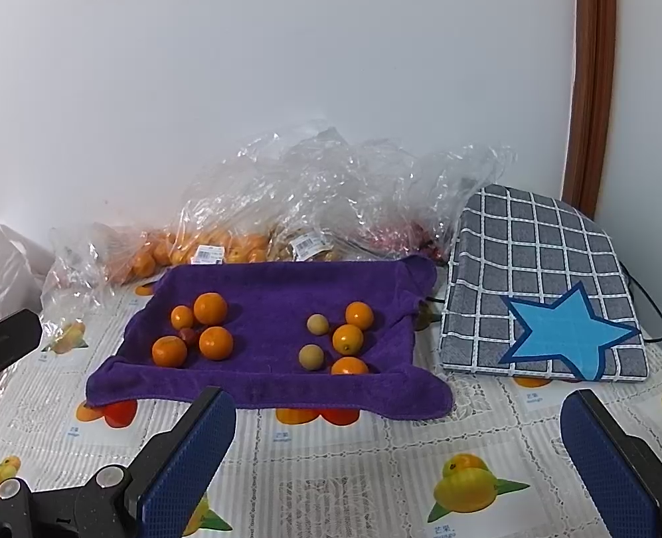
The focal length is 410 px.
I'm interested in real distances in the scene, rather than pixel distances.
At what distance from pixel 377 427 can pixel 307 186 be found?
0.387m

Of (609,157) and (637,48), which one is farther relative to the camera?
(609,157)

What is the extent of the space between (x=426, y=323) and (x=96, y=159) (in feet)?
2.102

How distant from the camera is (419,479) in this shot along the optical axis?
12.03 inches

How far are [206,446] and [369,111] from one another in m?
0.620

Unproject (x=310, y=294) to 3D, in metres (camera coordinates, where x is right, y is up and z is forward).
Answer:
(-0.027, -0.034, 0.542)

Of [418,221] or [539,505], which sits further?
[418,221]

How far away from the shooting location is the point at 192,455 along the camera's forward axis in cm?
8.9

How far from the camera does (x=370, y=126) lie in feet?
2.112

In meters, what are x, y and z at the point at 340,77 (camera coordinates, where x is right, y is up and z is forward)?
(0.007, 0.304, 0.603)

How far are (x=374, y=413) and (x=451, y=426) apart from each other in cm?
7.5

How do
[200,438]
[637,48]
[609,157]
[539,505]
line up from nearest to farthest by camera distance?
[200,438]
[539,505]
[637,48]
[609,157]

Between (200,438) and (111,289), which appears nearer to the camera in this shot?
(200,438)

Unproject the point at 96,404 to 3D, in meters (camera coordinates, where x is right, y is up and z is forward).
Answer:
(-0.276, -0.150, 0.398)

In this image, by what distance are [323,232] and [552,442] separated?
1.347 feet

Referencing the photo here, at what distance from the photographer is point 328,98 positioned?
2.034ft

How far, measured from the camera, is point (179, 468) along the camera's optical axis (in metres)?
0.082

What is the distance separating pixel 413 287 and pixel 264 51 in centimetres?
43.2

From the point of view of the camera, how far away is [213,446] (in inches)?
3.96

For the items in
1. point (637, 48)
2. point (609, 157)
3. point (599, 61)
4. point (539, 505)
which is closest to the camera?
point (539, 505)

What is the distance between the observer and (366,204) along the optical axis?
23.58 inches

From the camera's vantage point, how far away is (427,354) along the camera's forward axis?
1.425 ft

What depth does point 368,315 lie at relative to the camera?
461 mm
